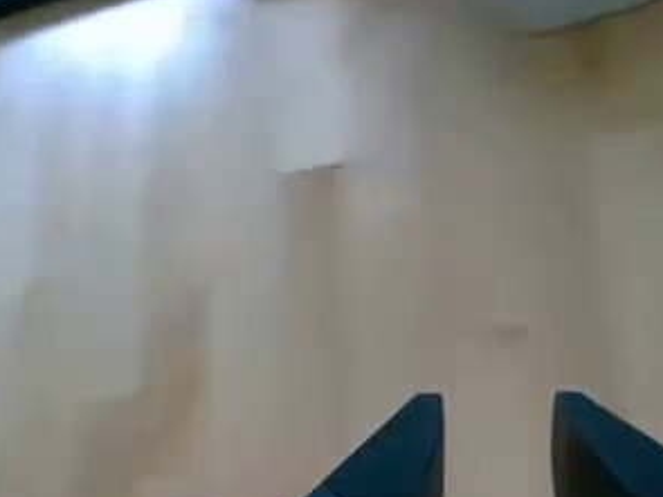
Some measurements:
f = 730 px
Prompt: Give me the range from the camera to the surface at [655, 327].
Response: 0.333 metres

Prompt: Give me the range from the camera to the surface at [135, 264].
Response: 0.479 metres

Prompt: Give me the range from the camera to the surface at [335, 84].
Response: 0.458 metres

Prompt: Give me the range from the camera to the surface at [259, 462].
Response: 0.400 metres

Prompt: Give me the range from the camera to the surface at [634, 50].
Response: 0.382 metres

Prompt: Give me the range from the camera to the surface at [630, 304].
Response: 0.341 metres

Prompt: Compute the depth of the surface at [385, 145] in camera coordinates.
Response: 0.429 metres

